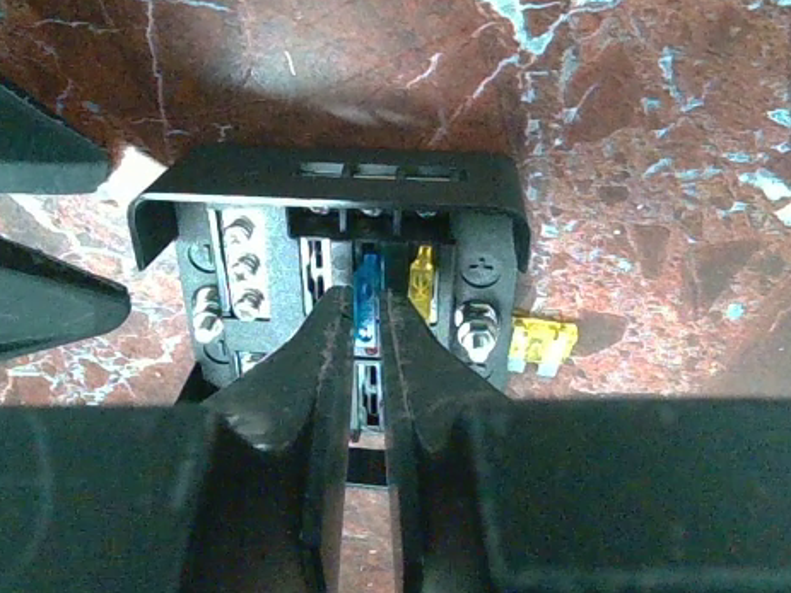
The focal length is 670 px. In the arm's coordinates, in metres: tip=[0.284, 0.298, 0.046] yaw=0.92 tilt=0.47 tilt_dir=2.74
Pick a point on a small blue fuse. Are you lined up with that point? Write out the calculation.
Small blue fuse: pixel (368, 274)
Going straight down, the gripper lands at: (352, 280)
Offset right in the image ≈ 0.004 m
Offset up in the image ≈ 0.003 m
Image right, in the arm's axes = (cos(yaw), sin(yaw)) = (cos(0.92), sin(0.92)) = (0.606, 0.796)
Image up, in the arm's axes = (-sin(yaw), cos(yaw)) = (-0.796, 0.606)
Move = offset right * image right + offset up * image up = 0.004 * (0.606, 0.796) + 0.003 * (-0.796, 0.606) = (0.000, 0.005) m
Target = tip + move = (0.284, 0.298) + (0.000, 0.005) = (0.284, 0.303) m
Length of the move = sqrt(0.000^2 + 0.005^2) = 0.005 m
Lined up (within 0.02 m)? 0.005 < 0.02, so yes
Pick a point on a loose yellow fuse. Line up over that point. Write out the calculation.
Loose yellow fuse: pixel (542, 344)
Going straight down, the gripper lands at: (352, 280)
Offset right in the image ≈ 0.049 m
Offset up in the image ≈ -0.031 m
Image right, in the arm's axes = (cos(yaw), sin(yaw)) = (cos(0.92), sin(0.92)) = (0.606, 0.796)
Image up, in the arm's axes = (-sin(yaw), cos(yaw)) = (-0.796, 0.606)
Move = offset right * image right + offset up * image up = 0.049 * (0.606, 0.796) + (-0.031) * (-0.796, 0.606) = (0.054, 0.020) m
Target = tip + move = (0.284, 0.298) + (0.054, 0.020) = (0.338, 0.318) m
Length of the move = sqrt(0.054^2 + 0.020^2) = 0.058 m
Lined up already (within 0.02 m)? 0.058 >= 0.02, so no
